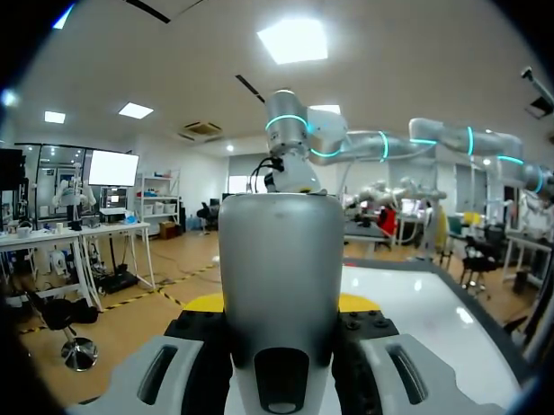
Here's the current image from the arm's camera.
[INFO] estimated depth of the surface at (361, 103): 2.52 meters
[INFO] 3D distance between the surface at (219, 172) and the surface at (192, 128): 2.17 meters
[INFO] dist the surface at (350, 109) to the surface at (350, 185): 2.39 meters
[INFO] the surface at (354, 93) depth from viewpoint: 2.27 meters
[INFO] 3D distance between the surface at (361, 103) and the surface at (263, 249): 3.27 meters
[INFO] the surface at (219, 172) compared to the surface at (263, 249), nearer: the surface at (263, 249)
